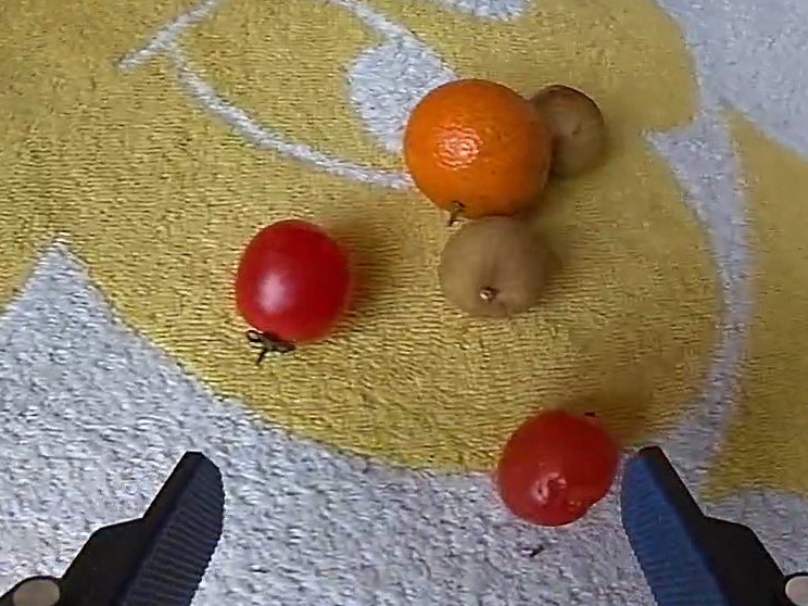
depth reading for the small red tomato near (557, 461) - 14.6 centimetres
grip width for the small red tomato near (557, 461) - 2.9 centimetres
